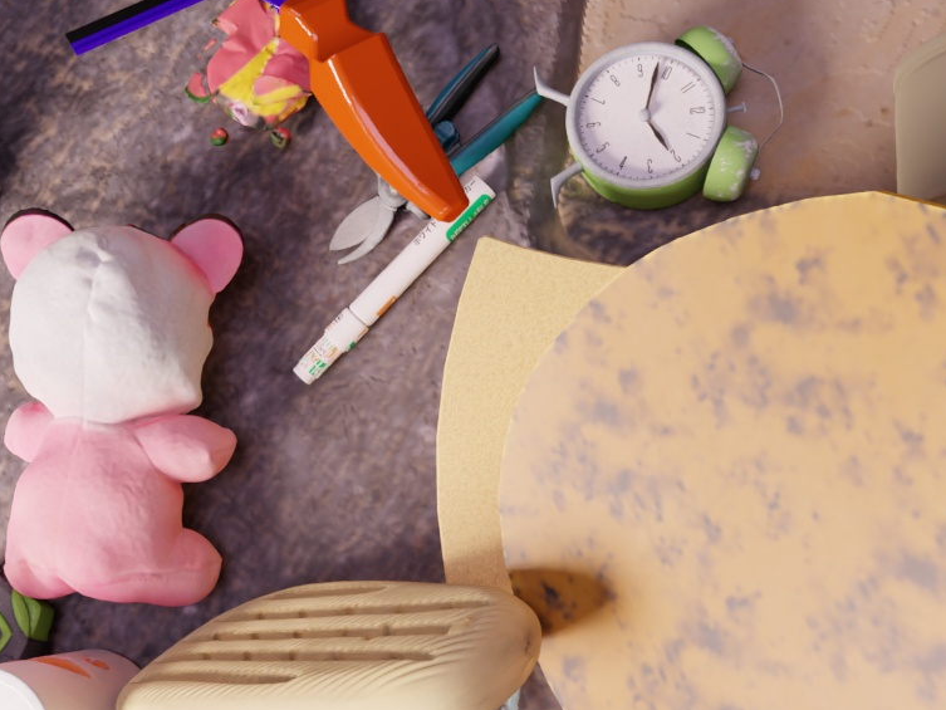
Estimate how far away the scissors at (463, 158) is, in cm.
64.3
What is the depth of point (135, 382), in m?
0.582
